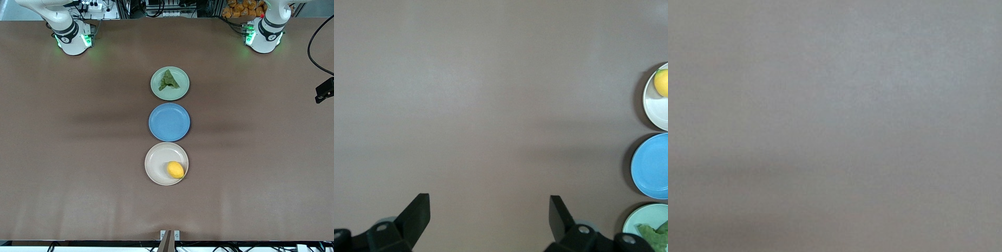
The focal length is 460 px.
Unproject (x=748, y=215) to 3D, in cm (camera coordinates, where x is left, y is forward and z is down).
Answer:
(12.0, 62.3, 12.5)

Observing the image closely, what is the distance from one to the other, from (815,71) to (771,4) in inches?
4.15

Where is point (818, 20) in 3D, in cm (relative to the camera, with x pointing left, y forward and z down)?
(2.2, 61.6, -13.7)

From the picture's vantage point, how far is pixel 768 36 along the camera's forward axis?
24.18 inches

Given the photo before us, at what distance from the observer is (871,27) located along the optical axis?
619 mm

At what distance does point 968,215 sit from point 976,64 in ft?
0.675

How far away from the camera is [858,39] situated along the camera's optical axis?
0.619m

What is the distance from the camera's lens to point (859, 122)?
2.047 feet

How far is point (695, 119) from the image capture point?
24.19 inches

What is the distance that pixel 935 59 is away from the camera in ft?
2.048

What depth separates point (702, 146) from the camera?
61.6cm

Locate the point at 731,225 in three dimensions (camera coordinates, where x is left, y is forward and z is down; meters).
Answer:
(0.145, 0.622, 0.139)

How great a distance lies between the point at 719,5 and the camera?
24.01 inches

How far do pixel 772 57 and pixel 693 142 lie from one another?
158 mm

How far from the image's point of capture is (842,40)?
618mm

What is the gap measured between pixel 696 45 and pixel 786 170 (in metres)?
0.206

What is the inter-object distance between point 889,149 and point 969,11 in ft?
0.685

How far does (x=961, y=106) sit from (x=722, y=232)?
14.53 inches
